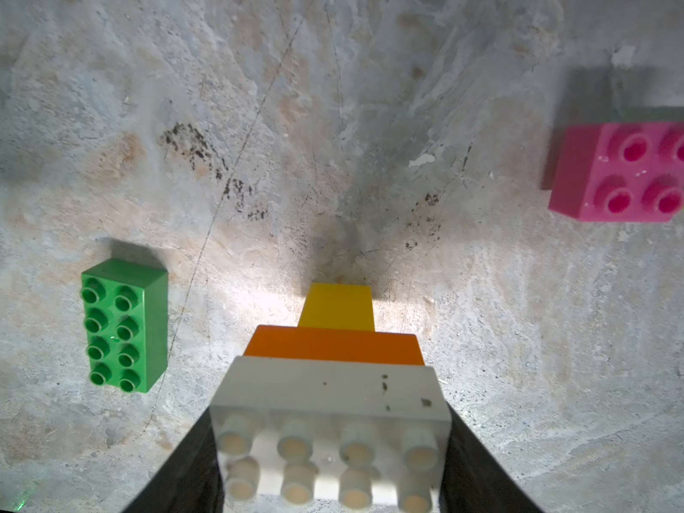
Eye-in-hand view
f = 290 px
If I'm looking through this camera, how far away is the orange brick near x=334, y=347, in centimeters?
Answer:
10.3
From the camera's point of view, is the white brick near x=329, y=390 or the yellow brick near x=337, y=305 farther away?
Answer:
yellow brick
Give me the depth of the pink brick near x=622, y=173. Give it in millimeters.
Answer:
105
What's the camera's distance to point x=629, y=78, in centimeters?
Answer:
12.1
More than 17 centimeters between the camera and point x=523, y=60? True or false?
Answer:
False
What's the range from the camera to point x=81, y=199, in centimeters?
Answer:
13.9
